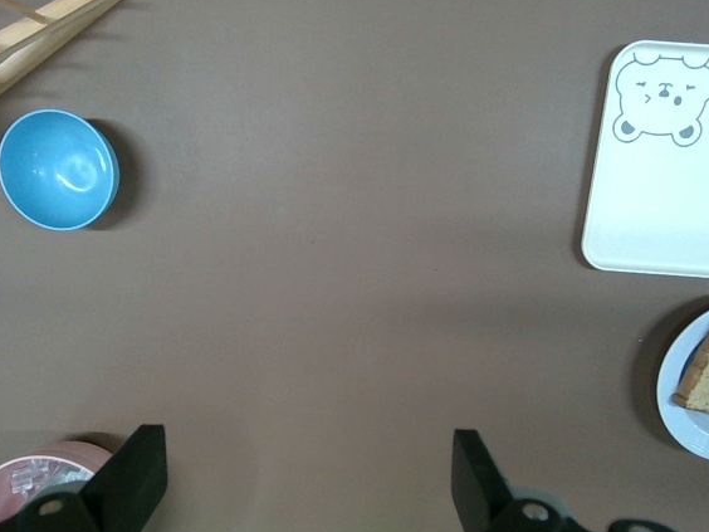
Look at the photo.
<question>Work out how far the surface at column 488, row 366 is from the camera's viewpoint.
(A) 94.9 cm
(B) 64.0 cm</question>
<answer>B</answer>
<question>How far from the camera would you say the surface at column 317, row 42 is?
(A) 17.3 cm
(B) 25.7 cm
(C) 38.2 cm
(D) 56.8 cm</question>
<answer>D</answer>
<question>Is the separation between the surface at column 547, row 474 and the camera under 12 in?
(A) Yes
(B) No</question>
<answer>B</answer>
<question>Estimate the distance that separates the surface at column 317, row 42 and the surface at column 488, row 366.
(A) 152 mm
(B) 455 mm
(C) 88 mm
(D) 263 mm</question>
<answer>B</answer>
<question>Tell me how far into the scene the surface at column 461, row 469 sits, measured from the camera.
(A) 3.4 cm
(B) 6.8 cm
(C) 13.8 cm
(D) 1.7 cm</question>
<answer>C</answer>
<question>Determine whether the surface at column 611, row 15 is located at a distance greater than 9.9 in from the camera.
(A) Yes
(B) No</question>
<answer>A</answer>
